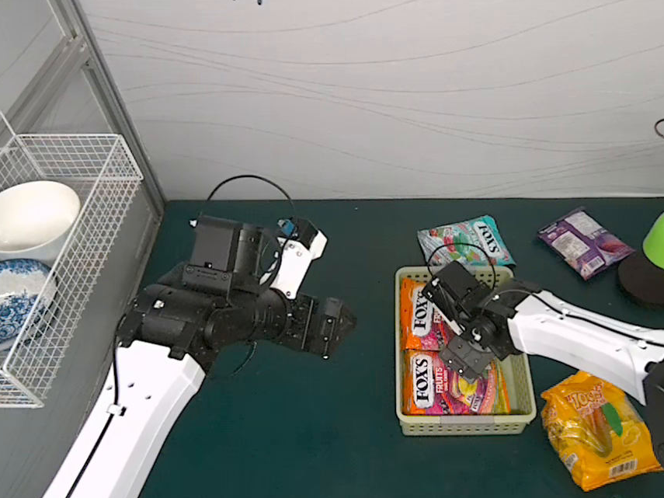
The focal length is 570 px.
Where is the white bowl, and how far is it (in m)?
(26, 217), 0.777 m
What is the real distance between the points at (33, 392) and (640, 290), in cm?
97.5
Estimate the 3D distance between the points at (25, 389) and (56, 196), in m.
0.261
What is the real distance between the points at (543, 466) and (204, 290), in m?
0.600
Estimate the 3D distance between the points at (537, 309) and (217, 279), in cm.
34.3
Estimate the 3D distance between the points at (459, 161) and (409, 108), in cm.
16.7
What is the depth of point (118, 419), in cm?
44.1
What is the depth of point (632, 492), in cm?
84.1
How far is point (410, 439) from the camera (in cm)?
89.6
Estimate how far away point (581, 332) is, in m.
0.594
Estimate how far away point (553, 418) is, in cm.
88.3
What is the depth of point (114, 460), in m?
0.425
